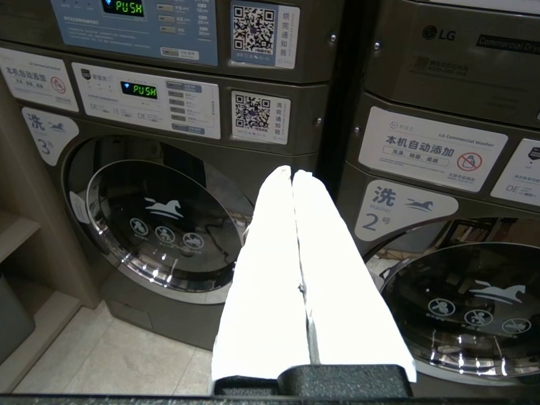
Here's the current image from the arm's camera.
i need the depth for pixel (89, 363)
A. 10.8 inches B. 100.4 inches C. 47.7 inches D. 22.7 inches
C. 47.7 inches
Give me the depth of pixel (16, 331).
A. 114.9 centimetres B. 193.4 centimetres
A. 114.9 centimetres
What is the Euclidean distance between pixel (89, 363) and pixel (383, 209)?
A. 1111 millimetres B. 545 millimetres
A. 1111 millimetres
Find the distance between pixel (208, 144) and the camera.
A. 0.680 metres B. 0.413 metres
A. 0.680 metres
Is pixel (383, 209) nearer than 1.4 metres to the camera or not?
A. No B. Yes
B. Yes
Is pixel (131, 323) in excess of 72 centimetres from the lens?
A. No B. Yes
B. Yes
